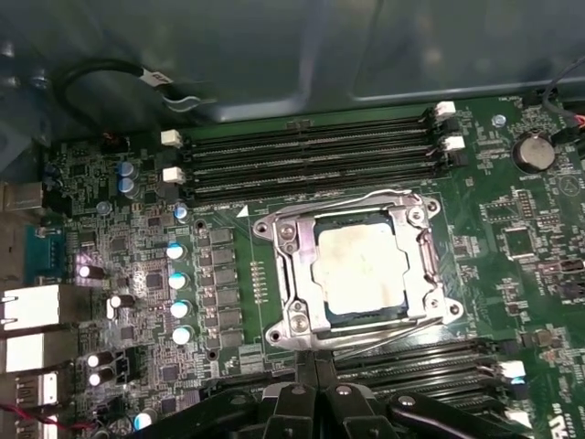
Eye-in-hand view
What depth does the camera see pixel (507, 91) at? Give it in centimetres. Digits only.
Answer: 21.8
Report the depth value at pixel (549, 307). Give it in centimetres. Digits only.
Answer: 19.4
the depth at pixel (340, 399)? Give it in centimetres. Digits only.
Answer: 10.3
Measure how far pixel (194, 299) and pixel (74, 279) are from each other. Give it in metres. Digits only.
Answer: 0.063
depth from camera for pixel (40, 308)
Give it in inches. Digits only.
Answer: 6.0
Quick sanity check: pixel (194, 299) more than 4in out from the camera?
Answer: Yep.
